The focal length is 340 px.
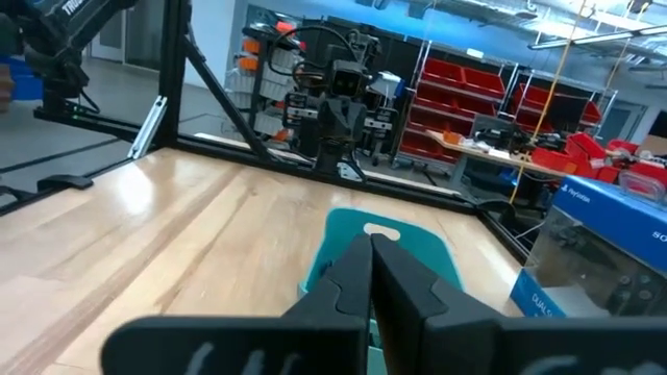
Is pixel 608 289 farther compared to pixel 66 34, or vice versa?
pixel 66 34

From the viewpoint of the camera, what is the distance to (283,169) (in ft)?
2.44

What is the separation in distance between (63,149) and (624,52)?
6.60 meters

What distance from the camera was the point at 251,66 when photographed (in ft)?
8.48

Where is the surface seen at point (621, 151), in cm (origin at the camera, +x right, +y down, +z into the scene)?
(277.2, -37.2, 323.9)

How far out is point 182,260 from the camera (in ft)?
1.23

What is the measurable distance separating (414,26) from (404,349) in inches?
202.28

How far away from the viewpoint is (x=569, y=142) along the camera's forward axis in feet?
8.43

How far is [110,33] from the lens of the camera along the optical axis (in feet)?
16.36

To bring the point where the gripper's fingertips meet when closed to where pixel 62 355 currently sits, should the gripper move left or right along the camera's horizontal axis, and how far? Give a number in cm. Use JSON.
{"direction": "left", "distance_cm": 20.6}

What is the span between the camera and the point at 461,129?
425.6 cm

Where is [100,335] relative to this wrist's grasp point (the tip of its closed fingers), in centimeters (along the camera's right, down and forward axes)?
(-19.3, 9.5, 15.3)

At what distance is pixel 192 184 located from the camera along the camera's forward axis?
1.889 feet

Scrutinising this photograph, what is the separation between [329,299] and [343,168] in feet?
2.39

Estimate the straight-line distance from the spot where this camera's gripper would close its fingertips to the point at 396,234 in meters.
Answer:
0.33

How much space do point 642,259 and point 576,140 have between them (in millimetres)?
2750

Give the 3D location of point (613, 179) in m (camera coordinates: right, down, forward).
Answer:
(2.067, -0.077, 2.487)

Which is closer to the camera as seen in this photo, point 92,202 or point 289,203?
point 92,202

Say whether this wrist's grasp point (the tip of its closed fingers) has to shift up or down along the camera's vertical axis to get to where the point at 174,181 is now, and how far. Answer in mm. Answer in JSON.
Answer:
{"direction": "up", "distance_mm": 32}

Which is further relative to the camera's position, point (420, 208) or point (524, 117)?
point (524, 117)

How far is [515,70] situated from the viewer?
157.83 inches

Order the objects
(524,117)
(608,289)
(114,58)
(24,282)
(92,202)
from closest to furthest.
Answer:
(24,282) < (608,289) < (92,202) < (524,117) < (114,58)

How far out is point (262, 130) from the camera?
9.214ft

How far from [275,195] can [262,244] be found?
0.582 feet

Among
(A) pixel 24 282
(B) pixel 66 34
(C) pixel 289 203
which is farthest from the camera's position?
(B) pixel 66 34

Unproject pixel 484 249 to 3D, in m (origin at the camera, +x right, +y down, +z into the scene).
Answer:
(0.265, 0.106, 0.600)

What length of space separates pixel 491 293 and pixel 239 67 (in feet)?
8.41
